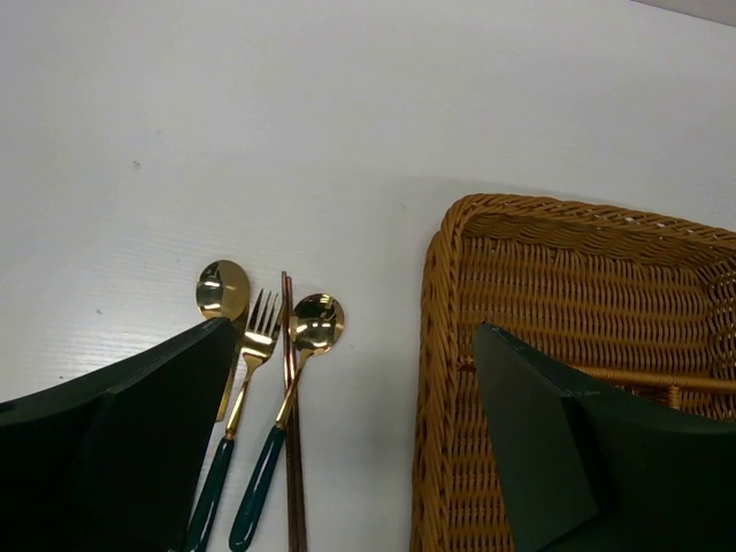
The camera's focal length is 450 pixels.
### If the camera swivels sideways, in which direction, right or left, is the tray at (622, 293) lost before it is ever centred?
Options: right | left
left

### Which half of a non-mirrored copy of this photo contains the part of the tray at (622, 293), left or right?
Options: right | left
right

